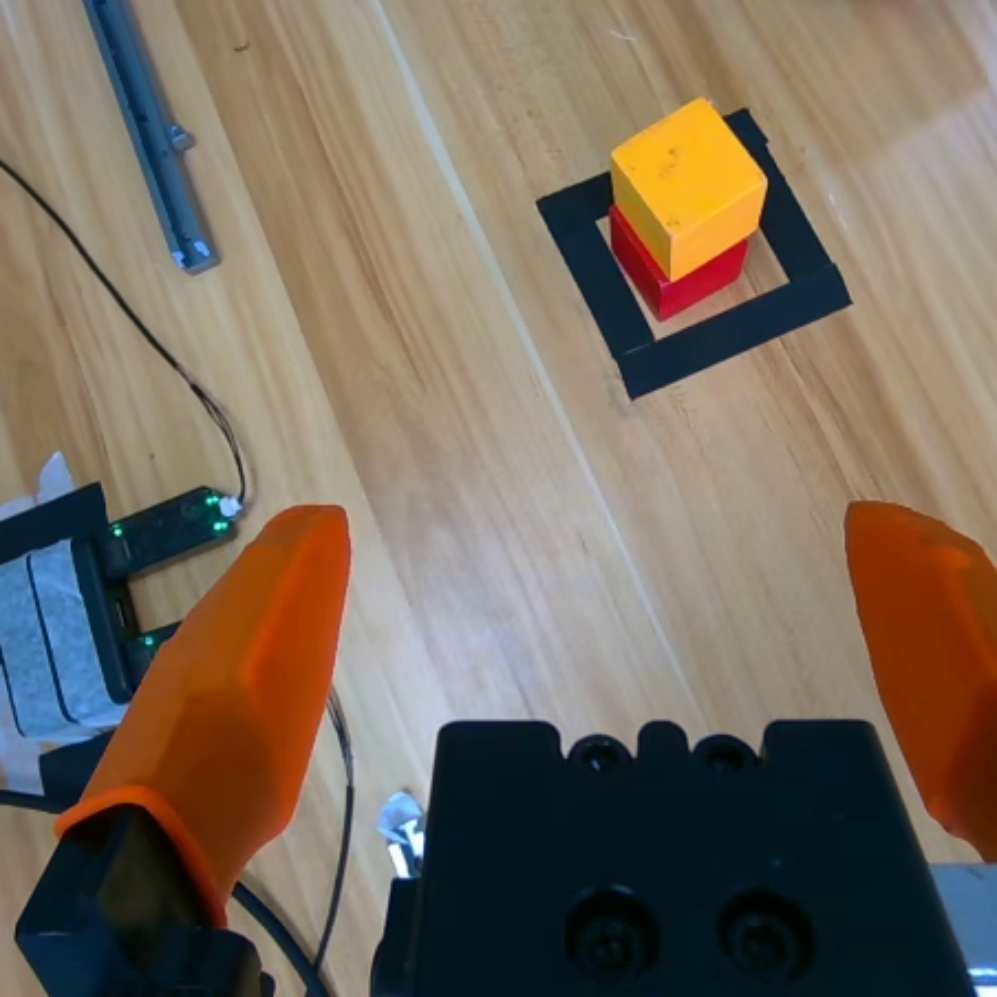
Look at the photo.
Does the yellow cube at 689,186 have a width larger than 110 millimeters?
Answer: nope
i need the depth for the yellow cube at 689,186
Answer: Approximately 29.8 centimeters.
